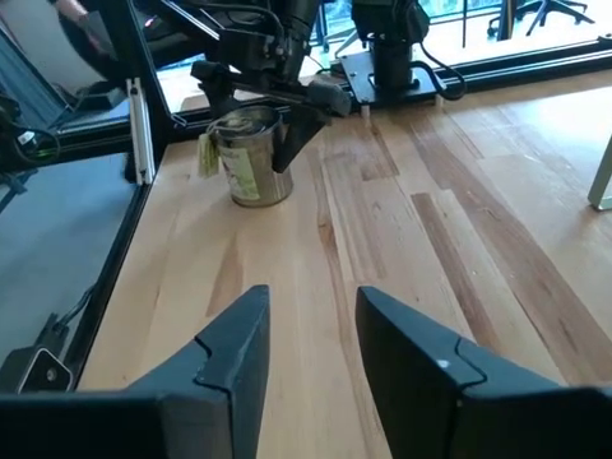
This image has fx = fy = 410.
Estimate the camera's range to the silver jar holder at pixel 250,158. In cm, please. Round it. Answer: 45 cm
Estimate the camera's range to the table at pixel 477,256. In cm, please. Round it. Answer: 37 cm
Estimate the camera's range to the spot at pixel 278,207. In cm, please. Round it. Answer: 47 cm
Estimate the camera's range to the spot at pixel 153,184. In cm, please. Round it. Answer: 55 cm
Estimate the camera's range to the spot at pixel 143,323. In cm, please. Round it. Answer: 36 cm
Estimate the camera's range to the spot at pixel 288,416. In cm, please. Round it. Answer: 28 cm
